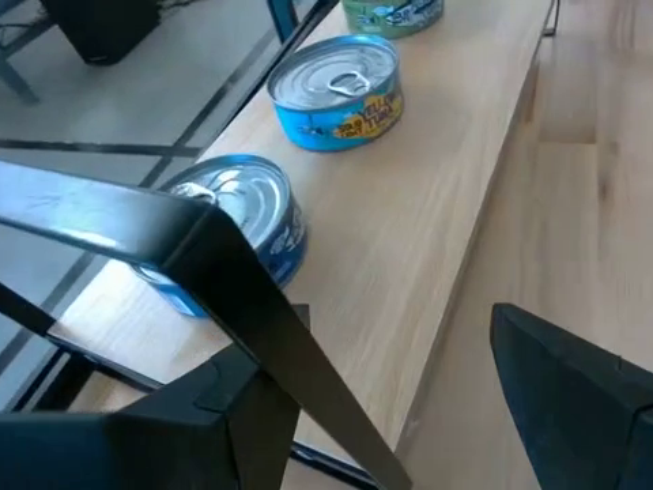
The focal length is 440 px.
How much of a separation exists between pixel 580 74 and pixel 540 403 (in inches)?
13.51

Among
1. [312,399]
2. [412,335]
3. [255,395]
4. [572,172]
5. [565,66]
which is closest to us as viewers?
[255,395]

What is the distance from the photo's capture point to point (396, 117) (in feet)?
0.92

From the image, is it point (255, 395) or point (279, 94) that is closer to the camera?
point (255, 395)

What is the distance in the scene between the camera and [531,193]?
270 mm

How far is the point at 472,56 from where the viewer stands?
1.015 ft

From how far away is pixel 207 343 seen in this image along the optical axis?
0.21 m

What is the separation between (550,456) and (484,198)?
16.6cm

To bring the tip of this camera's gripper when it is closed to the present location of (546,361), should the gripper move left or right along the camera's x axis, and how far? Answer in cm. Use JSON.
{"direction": "right", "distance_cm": 2.0}

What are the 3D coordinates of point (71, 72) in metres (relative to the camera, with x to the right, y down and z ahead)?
(-1.692, -1.148, 3.088)

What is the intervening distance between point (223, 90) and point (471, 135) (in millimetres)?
2330

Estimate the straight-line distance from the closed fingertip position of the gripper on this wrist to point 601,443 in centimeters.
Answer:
5.2

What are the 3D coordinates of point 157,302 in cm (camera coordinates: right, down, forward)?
(-8.7, 3.0, 23.7)

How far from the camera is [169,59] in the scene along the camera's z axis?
9.280 ft

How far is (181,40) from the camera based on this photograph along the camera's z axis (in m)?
2.99

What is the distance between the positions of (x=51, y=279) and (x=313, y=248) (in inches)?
72.16

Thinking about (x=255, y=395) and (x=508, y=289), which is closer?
(x=255, y=395)

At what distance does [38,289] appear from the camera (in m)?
1.73

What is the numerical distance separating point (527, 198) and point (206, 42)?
299.9 centimetres

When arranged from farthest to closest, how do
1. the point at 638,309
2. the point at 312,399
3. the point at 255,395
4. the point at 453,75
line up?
the point at 453,75
the point at 638,309
the point at 312,399
the point at 255,395

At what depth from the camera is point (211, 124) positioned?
2173 millimetres

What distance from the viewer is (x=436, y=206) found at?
228mm

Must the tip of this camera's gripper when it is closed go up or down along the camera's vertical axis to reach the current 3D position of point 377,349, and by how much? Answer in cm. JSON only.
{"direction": "down", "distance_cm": 2.4}

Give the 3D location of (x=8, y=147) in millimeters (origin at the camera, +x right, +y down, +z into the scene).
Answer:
(-1757, -540, 2600)

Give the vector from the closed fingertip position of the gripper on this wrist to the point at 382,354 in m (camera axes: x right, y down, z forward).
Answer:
(0.004, 0.025, 0.074)

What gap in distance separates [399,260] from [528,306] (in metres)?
0.08

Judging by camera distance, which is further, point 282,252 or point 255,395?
point 282,252
